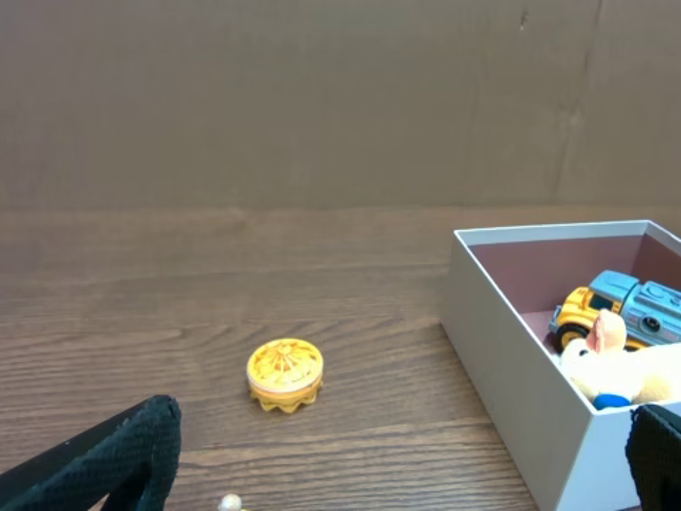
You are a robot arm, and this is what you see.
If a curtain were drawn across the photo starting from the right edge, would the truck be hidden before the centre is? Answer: Yes
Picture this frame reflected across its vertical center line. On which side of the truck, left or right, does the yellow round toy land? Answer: Right
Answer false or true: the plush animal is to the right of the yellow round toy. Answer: True
